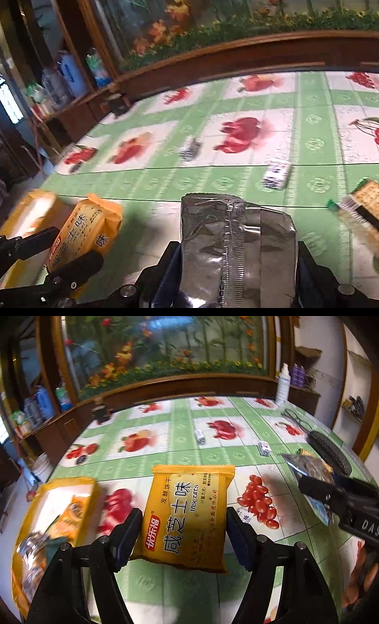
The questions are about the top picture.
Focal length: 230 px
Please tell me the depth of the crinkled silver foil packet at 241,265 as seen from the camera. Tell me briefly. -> 8.9 cm or so.
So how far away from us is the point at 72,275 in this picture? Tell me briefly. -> Roughly 12.8 cm.
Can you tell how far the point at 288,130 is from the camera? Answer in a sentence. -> I'd say 28.2 cm.
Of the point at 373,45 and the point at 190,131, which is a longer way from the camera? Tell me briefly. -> The point at 373,45, I'd say.
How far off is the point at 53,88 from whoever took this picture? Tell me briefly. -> Roughly 148.2 cm.
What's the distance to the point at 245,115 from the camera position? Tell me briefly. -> Maybe 35.3 cm.
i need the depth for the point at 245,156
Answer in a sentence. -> It's 27.2 cm away.
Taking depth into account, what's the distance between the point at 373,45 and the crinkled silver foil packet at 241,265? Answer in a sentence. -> It comes to 119.8 cm.
